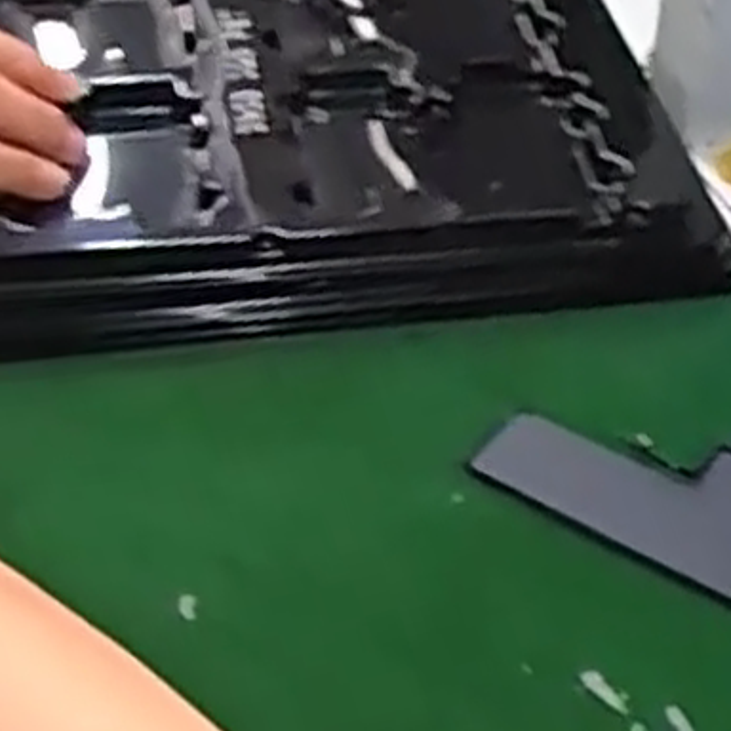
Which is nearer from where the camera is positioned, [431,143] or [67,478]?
[67,478]

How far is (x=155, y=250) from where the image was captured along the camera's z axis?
0.454m

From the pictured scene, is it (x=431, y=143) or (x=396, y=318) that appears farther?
(x=431, y=143)

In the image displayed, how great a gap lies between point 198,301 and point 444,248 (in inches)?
3.15

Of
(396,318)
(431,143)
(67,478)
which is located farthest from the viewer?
(431,143)

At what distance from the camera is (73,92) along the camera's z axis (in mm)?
515

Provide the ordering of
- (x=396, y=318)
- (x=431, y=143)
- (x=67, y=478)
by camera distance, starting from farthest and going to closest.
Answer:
(x=431, y=143)
(x=396, y=318)
(x=67, y=478)

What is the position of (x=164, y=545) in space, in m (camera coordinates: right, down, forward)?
(-0.057, 0.051, 0.404)

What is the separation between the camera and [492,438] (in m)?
0.432

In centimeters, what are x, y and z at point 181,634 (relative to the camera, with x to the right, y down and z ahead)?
(-5.0, 7.4, 38.8)

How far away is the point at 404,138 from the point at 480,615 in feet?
0.691

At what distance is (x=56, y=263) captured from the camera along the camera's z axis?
17.93 inches

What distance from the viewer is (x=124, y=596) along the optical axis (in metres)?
0.396

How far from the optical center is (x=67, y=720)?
30.1 cm

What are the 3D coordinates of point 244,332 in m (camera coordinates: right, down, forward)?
(-0.039, -0.010, 0.471)

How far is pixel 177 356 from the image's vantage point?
0.463 metres

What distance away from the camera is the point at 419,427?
1.431 feet

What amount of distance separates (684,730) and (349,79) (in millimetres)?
269

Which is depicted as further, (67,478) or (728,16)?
(728,16)

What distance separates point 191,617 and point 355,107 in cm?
21.2

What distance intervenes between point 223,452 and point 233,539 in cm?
3.4

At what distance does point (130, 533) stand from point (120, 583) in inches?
0.62

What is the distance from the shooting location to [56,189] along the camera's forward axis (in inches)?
19.38
